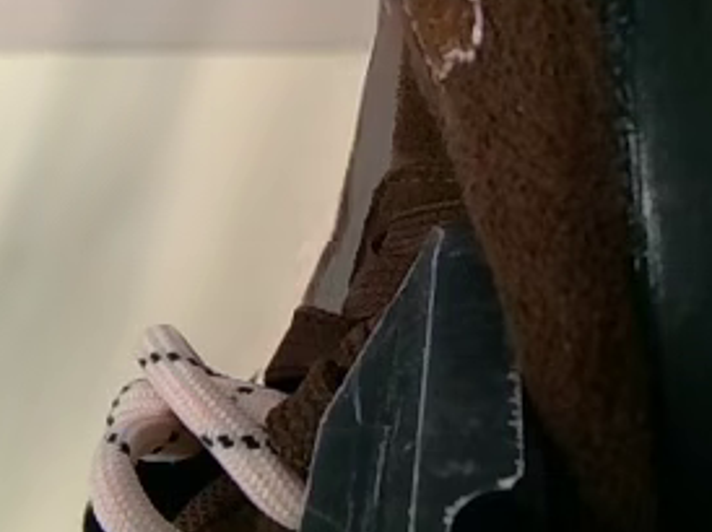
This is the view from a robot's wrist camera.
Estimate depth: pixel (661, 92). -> around 64 mm
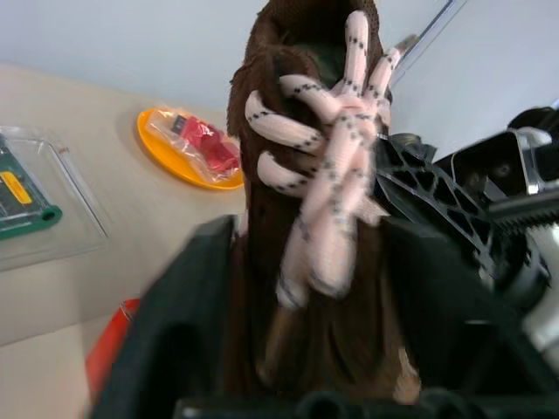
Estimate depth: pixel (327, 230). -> around 74 mm
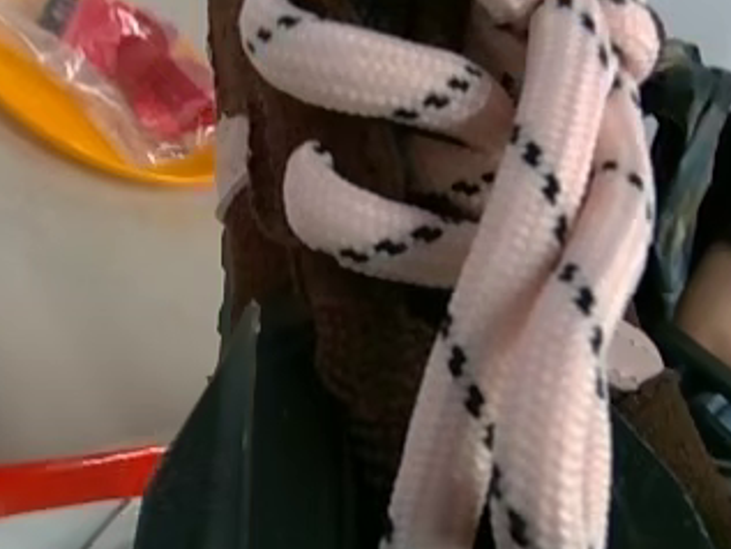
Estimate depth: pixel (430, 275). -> around 68 mm
